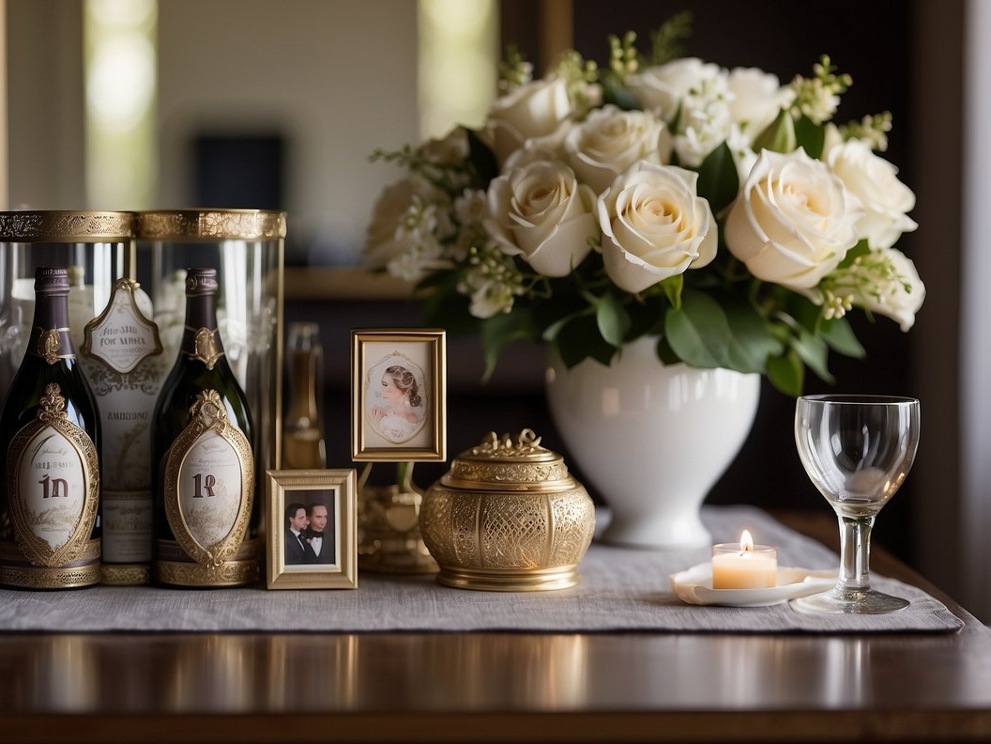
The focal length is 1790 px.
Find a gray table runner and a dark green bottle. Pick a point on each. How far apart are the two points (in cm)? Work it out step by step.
Gray table runner: pixel (447, 610), depth ≈ 147.0 cm
Dark green bottle: pixel (48, 458), depth ≈ 148.3 cm
Difference across the image ≈ 35.2 cm
Depth difference = 148.3 - 147.0 = 1.3 cm
Distance = √(difference across the image² + depth difference²) = √(35.2² + 1.3²) = 35.2 cm
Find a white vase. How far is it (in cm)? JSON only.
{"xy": [652, 438], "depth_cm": 169.4}
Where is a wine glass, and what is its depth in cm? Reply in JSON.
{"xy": [857, 481], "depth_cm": 147.2}
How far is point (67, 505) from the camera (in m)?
1.490
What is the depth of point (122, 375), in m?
1.549
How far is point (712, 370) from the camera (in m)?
1.684
